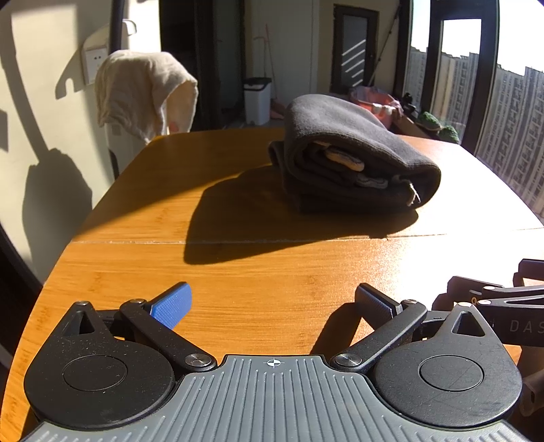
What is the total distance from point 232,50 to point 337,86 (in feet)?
3.569

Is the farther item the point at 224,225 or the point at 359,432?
the point at 224,225

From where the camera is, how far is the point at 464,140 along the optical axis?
108.4cm

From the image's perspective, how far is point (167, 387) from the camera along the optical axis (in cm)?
4.9

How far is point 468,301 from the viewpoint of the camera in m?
0.116

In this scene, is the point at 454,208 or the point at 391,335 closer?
the point at 391,335

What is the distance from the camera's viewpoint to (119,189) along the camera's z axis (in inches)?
10.35

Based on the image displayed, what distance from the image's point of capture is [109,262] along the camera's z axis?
0.176 meters

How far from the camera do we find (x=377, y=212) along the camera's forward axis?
0.734 ft

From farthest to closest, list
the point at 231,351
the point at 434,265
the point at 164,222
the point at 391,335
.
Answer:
the point at 164,222 → the point at 434,265 → the point at 231,351 → the point at 391,335

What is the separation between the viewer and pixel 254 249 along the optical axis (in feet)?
0.629

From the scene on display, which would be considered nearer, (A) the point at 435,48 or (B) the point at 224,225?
(B) the point at 224,225

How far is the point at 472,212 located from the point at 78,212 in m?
0.777

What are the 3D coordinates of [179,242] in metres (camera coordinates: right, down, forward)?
(-0.077, 0.014, 0.197)

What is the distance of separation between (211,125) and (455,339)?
1.892m

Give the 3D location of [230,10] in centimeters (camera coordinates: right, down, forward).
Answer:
(-38.8, -193.7, 165.8)

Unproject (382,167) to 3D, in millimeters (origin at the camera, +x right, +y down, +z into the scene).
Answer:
(97, -51, 209)

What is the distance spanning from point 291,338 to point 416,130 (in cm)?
195.0

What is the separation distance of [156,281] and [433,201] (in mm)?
284

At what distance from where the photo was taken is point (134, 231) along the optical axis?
0.206 meters

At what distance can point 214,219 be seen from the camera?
22.0 cm

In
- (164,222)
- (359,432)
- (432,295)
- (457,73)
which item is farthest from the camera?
(457,73)

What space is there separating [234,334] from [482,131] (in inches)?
60.96
